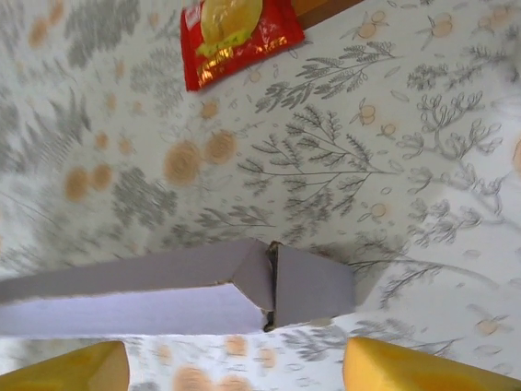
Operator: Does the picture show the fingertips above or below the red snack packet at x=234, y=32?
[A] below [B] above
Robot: A
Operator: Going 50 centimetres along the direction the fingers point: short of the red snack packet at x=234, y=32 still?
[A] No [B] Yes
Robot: A
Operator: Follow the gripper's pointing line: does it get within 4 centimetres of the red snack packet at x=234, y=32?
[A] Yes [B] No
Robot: B
